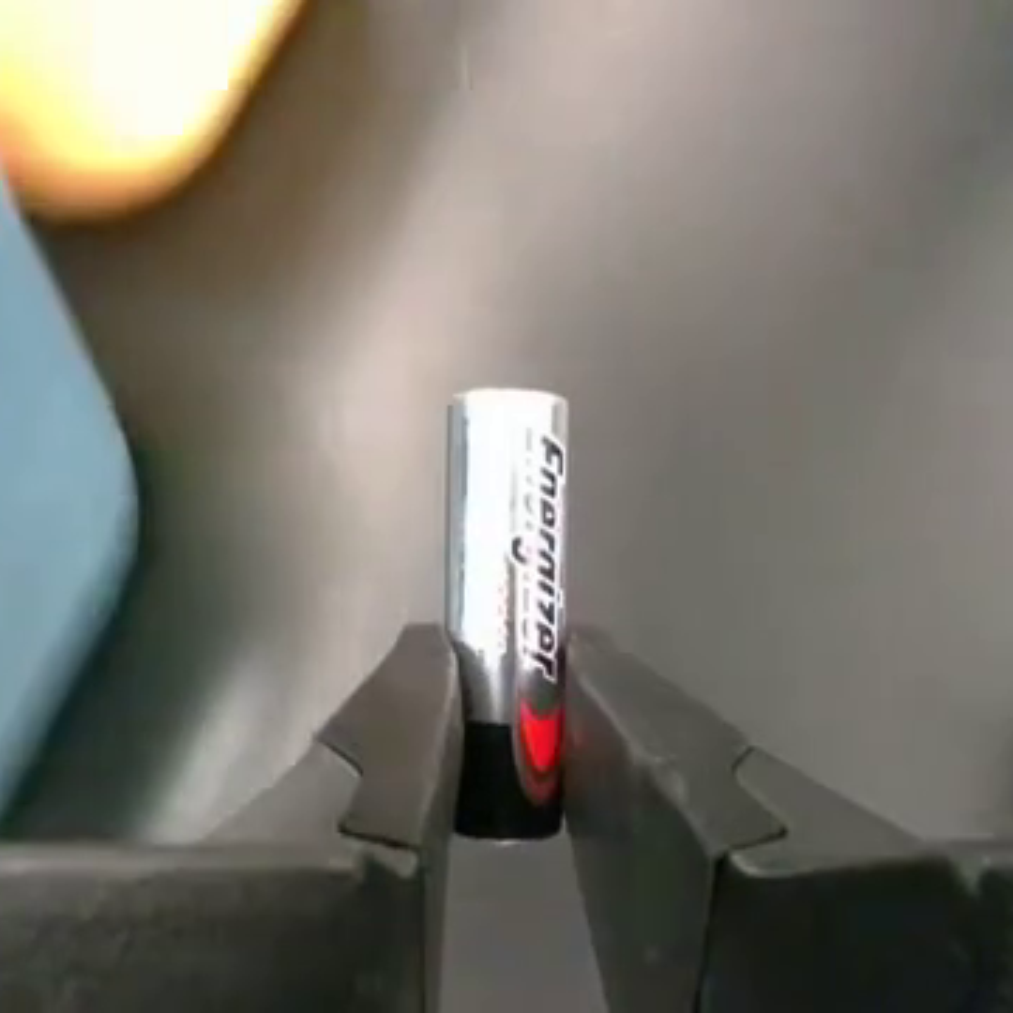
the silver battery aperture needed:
0.5 inches
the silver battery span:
1.9 inches
